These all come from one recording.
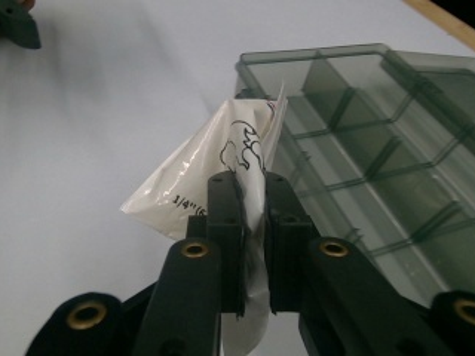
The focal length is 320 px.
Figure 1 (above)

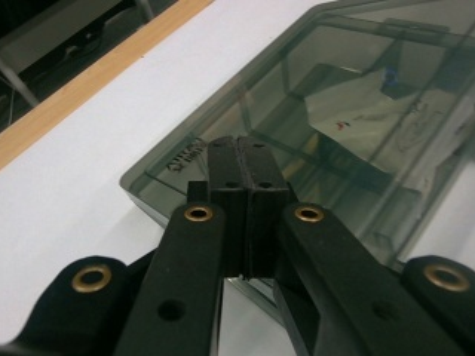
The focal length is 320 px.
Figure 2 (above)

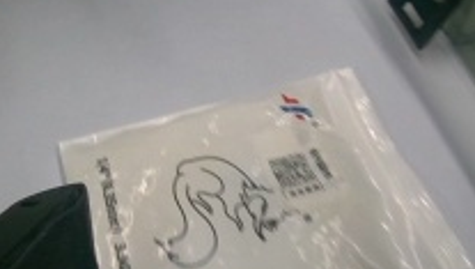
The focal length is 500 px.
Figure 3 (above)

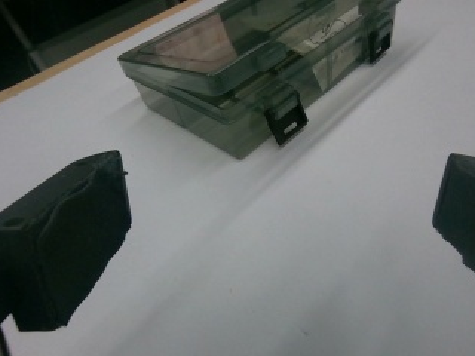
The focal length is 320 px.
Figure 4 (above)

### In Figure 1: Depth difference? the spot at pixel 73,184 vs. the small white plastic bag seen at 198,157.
3.6 inches, approximately.

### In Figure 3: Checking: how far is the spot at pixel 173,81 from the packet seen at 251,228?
Roughly 2.4 inches in a straight line.

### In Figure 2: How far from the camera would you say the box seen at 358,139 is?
That's 6.5 inches.

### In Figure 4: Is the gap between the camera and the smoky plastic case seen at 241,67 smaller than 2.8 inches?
No

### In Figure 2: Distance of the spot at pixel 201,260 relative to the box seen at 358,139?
It's about 5.0 inches.

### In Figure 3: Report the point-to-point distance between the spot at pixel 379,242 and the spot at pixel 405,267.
I'd say 0.4 inches.

